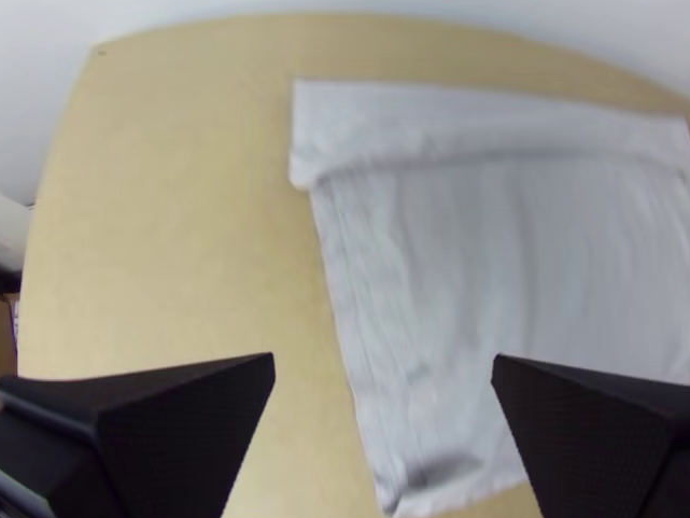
Input: Find the depth of the shirt near (x=537, y=263). Roughly is fine.
Output: 13 inches
Input: Let me know whether the spot at (x=252, y=263) is farther from the camera than 30 inches. Yes or no?
Output: no
Input: If I'm looking through this camera, how far away is the spot at (x=617, y=73)? Roughly is fine.
Output: 19 inches
Input: the depth at the spot at (x=406, y=464)? Roughly is fine.
Output: 10 inches
Input: Along the viewing direction, how far away is the spot at (x=463, y=95)? Roughly is fine.
Output: 15 inches
Input: Along the viewing direction, how far away is the spot at (x=104, y=113)? Roughly is fine.
Output: 13 inches
